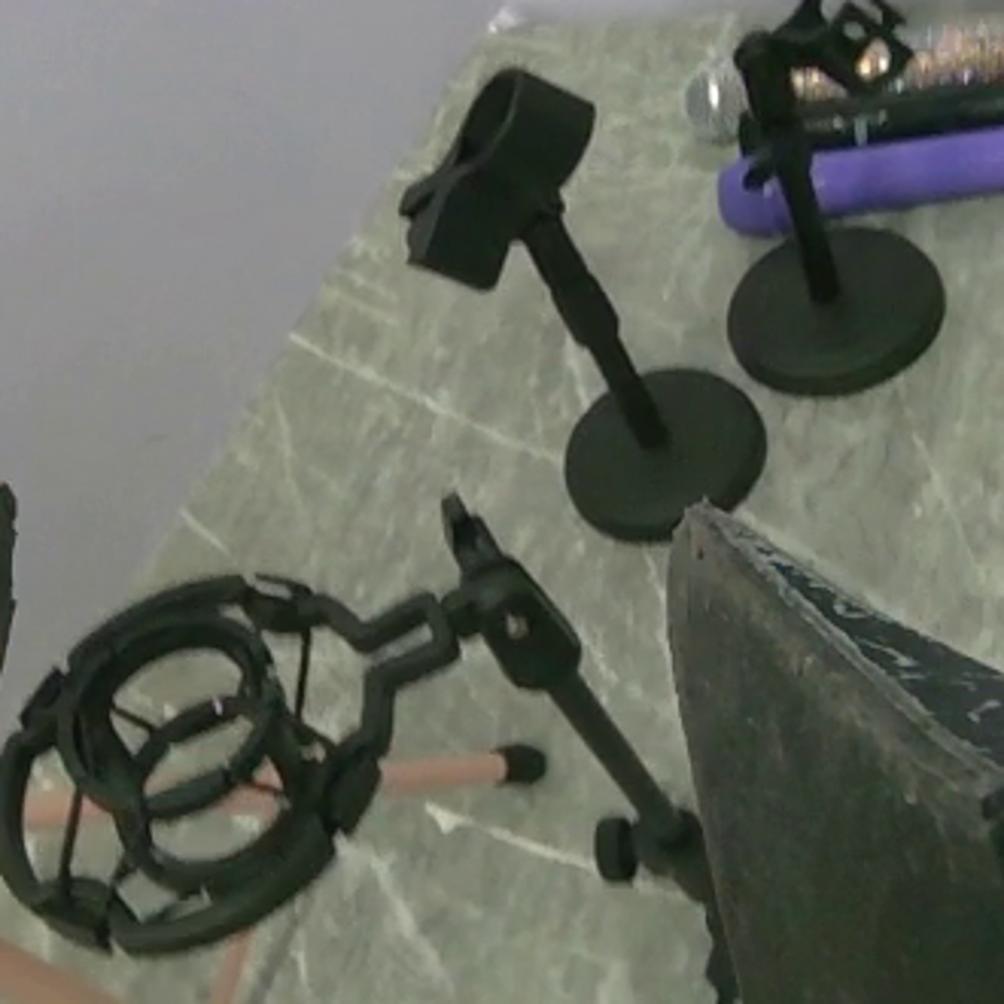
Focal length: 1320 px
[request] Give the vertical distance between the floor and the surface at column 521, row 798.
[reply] 0.0 centimeters
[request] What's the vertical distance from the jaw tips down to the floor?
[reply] 45.5 centimeters
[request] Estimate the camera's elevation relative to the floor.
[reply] 56.0 centimeters
